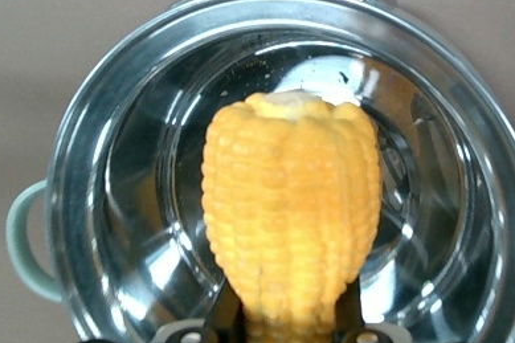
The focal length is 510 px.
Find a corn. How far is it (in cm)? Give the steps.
Position in the image: (291, 179)
Endpoints: (217, 262), (364, 259)
Size in pixels = √((364 - 217)² + (262 - 259)²) = 147 px
Actual size ≈ 3.9 cm
Depth = focal length × actual size / size in pixels = 510 × 3.9 / 147 = 13.5 cm
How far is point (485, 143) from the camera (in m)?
0.23
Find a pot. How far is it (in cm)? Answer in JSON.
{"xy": [494, 286], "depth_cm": 24.2}
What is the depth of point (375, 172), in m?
0.14
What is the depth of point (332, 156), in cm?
12.9
